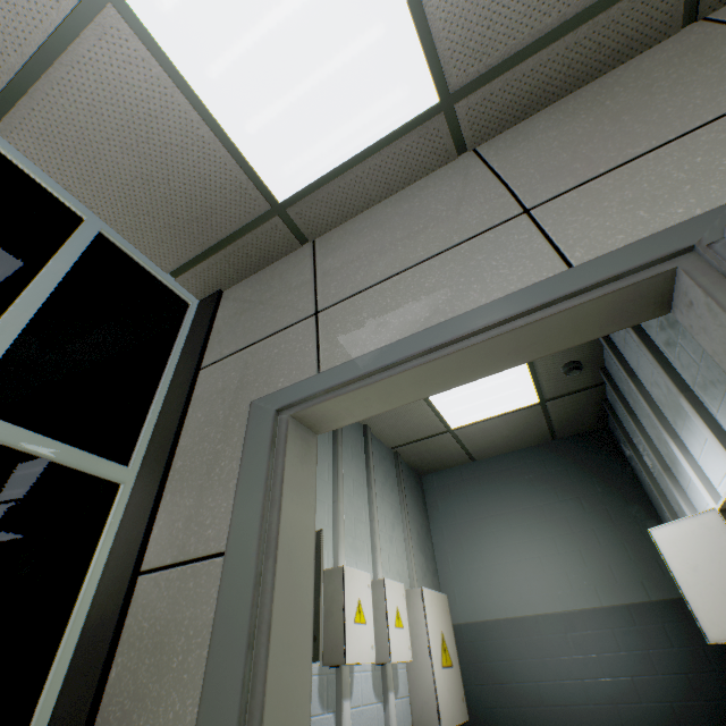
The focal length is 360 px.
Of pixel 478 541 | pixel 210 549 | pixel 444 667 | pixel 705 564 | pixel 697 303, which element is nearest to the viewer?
pixel 697 303

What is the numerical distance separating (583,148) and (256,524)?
6.18 ft

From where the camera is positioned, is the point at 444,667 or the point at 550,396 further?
the point at 550,396

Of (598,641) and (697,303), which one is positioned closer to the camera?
(697,303)

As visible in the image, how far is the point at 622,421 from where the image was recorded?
3531 millimetres

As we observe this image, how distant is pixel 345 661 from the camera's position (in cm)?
208

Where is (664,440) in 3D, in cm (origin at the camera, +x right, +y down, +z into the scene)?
(215, 55, 259)

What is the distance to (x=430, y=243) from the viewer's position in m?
1.62

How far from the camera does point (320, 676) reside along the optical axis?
2086mm

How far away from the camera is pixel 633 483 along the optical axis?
151 inches

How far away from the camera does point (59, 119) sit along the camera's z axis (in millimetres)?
1674

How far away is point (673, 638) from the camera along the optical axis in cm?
311

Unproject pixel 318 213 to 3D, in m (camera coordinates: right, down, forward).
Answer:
(-0.26, -0.86, 2.09)

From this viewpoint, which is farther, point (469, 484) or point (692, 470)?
point (469, 484)

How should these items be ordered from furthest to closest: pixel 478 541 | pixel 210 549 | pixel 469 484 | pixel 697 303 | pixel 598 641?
pixel 469 484
pixel 478 541
pixel 598 641
pixel 210 549
pixel 697 303

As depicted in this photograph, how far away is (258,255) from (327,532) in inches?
78.0

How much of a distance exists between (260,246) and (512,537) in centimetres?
402

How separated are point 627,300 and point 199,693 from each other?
166 centimetres

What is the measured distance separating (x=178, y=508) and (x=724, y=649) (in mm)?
4325

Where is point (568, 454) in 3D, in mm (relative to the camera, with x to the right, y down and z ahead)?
(2433, 1079, 4289)

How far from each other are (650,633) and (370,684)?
259cm

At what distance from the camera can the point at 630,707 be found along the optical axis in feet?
9.91

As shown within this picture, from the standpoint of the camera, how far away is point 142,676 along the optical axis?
112 centimetres
